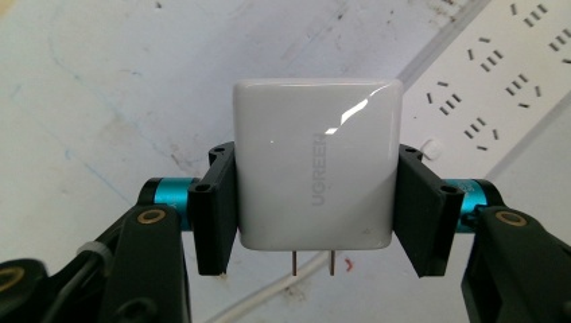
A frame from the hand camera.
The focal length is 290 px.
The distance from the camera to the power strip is 21 cm.
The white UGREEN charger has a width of 5 cm.
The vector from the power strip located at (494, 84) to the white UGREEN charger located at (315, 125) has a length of 19 cm.
